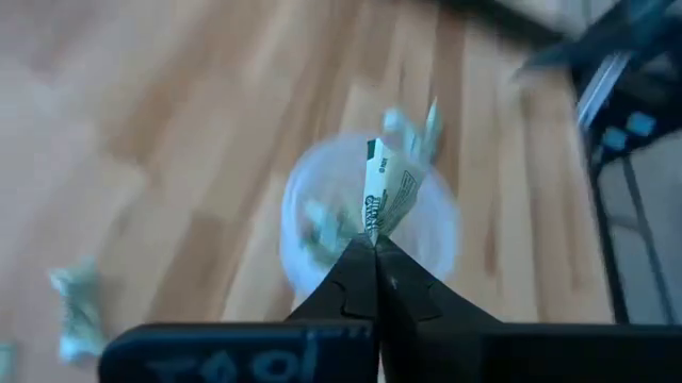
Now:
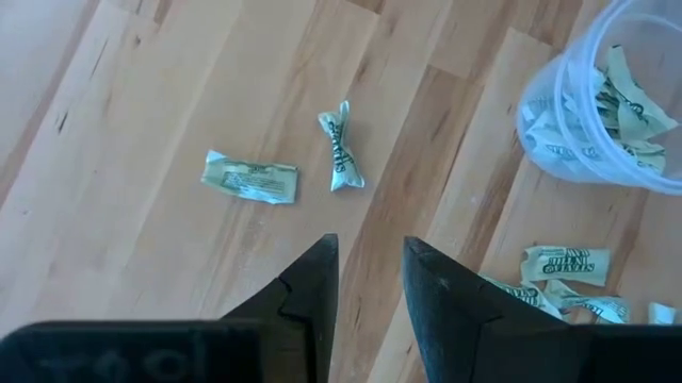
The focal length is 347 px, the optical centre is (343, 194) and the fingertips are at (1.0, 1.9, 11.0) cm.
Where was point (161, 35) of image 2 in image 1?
out of view
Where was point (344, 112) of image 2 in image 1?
[87, 271]
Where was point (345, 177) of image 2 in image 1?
[79, 342]
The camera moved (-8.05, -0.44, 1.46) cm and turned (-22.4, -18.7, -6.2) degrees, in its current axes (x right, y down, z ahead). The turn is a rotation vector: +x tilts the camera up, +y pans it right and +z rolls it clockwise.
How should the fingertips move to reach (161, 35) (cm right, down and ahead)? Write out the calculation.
Match in image 1: out of view, so can't triangulate
Depth ~ 23.5 cm
Right of the camera ~ -12.5 cm
Down from the camera ~ -11.0 cm
From the fingertips = (right, down, depth) - fingertips = (-12.5, -11.0, 23.5) - (1.0, 1.9, 11.0) = (-13.5, -12.9, 12.5) cm
Between the fingers? no
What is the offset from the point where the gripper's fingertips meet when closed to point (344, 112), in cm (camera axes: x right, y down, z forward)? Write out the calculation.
Match in image 1: (87, 271)
Lens distortion: small
With the camera's turn undone = (87, 271) rotated by (22.4, 18.7, 6.2) degrees = (233, 113)
Shift in x = 233 - 344 = -111 px
Pixels from centre = 233 - 343 = -110 px
Depth = (focal length * move right - pixels from centre * move ahead) / shift = (347 * (-8.05) - (-110) * 1.46) / (-111) = (-2793.35 - (-160.6)) / (-111) = -2632.75 / (-111) = 23.7 cm
Right of the camera = (x - centre x) * depth / focal length = (344 - 343) * 23.7 / 347 = 0.1 cm
Down from the camera = (y - centre y) * depth / focal length = (112 - 194) * 23.7 / 347 = -5.6 cm
From the fingertips = (right, down, depth) - fingertips = (0.1, -5.6, 23.7) - (1.0, 1.9, 11.0) = (-0.9, -7.5, 12.7) cm
Between the fingers? no
